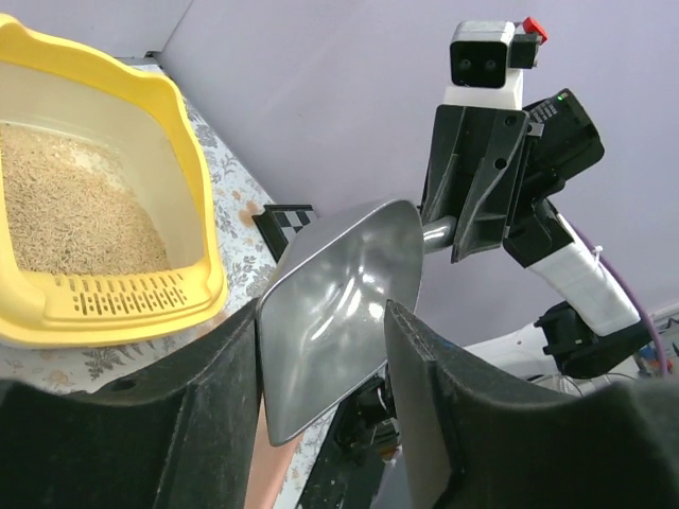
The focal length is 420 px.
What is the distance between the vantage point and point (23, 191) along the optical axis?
470mm

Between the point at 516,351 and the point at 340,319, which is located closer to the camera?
the point at 340,319

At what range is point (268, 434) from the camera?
0.132 meters

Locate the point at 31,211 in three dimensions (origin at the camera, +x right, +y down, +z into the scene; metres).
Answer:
(-0.337, -0.053, 0.462)

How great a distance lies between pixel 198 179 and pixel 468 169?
0.364 metres

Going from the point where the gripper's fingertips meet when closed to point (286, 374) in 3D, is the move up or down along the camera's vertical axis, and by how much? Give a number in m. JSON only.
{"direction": "down", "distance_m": 0.024}

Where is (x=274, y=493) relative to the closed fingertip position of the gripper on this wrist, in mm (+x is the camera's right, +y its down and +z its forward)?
(-28, 102, 61)

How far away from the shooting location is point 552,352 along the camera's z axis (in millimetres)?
538

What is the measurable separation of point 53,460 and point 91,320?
0.401m

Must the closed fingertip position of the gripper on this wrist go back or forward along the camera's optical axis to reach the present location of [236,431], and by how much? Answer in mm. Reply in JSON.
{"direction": "back", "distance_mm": 53}

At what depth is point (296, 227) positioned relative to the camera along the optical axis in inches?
32.73

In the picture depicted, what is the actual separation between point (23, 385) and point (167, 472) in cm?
3.4

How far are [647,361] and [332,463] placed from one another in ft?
1.642

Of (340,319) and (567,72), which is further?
(567,72)

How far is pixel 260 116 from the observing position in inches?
34.26

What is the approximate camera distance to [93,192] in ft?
1.815

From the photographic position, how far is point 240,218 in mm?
777

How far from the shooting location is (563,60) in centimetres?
65.7

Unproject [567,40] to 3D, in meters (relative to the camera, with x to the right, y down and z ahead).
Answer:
(0.370, -0.342, 0.646)

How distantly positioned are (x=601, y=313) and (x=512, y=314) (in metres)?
0.423

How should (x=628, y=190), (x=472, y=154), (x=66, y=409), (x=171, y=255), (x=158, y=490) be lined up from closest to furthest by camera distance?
(x=66, y=409), (x=158, y=490), (x=472, y=154), (x=171, y=255), (x=628, y=190)

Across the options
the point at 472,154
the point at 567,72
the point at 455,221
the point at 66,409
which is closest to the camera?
the point at 66,409

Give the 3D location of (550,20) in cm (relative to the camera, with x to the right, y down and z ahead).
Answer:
(34.3, -37.2, 64.3)

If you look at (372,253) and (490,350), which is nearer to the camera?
(372,253)

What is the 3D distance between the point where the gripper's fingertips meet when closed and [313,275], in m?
0.023

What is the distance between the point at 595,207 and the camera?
28.86 inches

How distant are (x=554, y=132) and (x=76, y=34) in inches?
28.82
